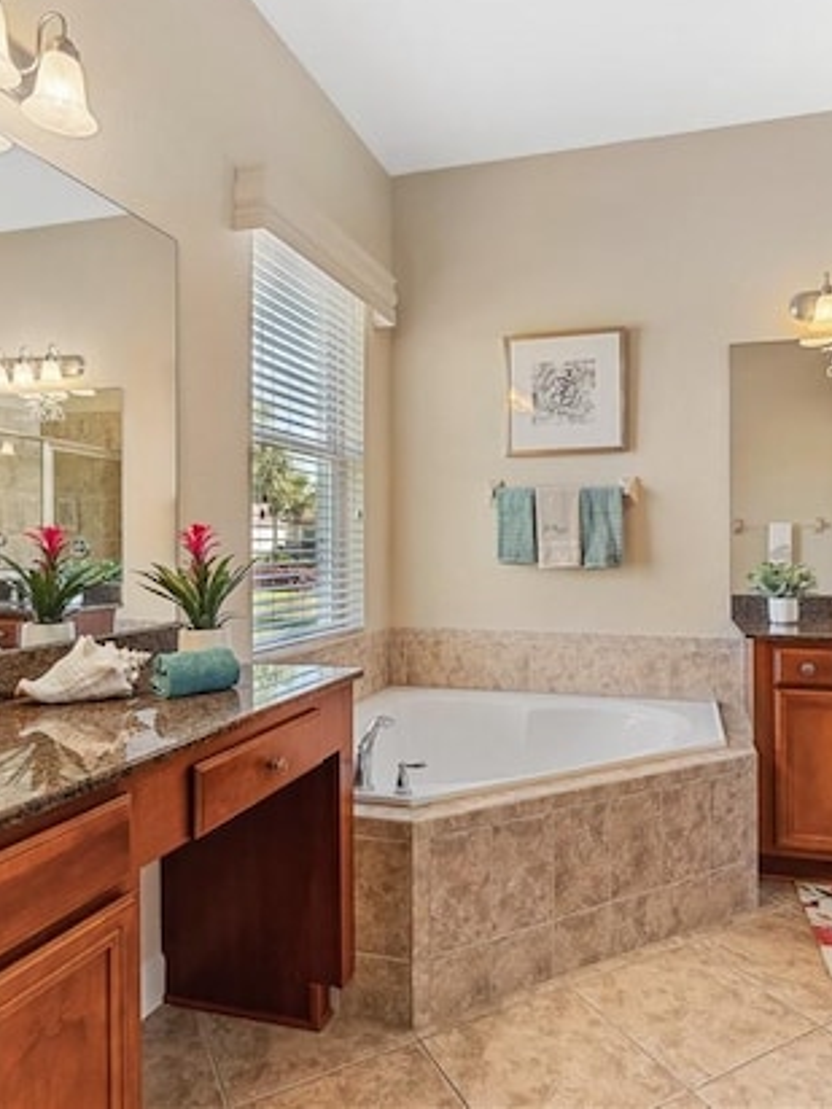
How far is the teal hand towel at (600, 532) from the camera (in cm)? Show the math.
Edges: (603, 485), (603, 569)
Actual size ≈ 34.0 cm
Size in the image = 569 - 485 = 84 px
Focal length ≈ 780 px
Depth = focal length × actual size / size in the image = 780 × 34.0 / 84 = 315.7 cm
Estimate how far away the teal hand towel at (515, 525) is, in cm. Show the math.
Edges: (513, 486), (516, 565)
Actual size ≈ 32.8 cm
Size in the image = √((516 - 513)² + (565 - 486)²) = 79 px
Depth = focal length × actual size / size in the image = 780 × 32.8 / 79 = 323.8 cm
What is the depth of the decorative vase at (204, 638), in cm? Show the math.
Edges: (177, 640), (231, 637)
Actual size ≈ 12.6 cm
Size in the image = √((231 - 177)² + (640 - 637)²) = 54 px
Depth = focal length × actual size / size in the image = 780 × 12.6 / 54 = 182.0 cm
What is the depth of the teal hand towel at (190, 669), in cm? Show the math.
Edges: (151, 678), (241, 667)
Actual size ≈ 18.6 cm
Size in the image = √((241 - 151)² + (678 - 667)²) = 91 px
Depth = focal length × actual size / size in the image = 780 × 18.6 / 91 = 159.4 cm
